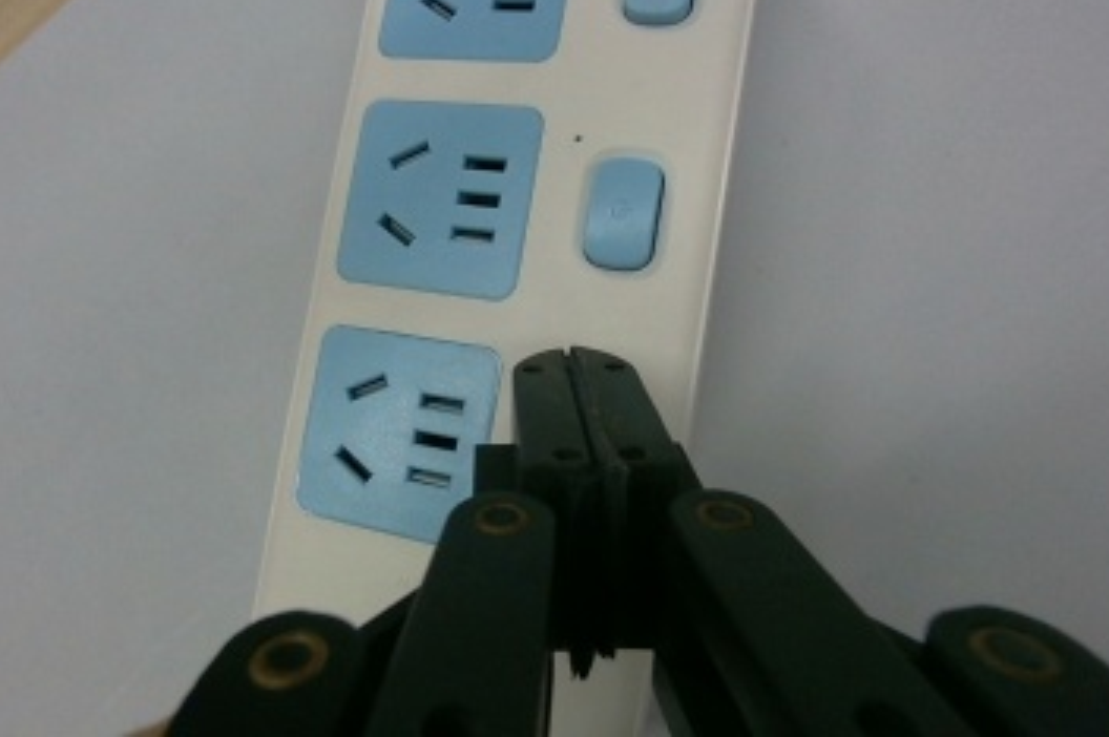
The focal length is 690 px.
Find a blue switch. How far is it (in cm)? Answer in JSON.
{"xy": [622, 215], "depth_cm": 11.0}
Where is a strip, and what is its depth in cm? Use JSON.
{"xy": [540, 218], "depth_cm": 11.5}
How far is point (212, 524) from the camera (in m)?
0.160
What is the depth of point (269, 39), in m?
0.171
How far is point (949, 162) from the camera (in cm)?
12.7
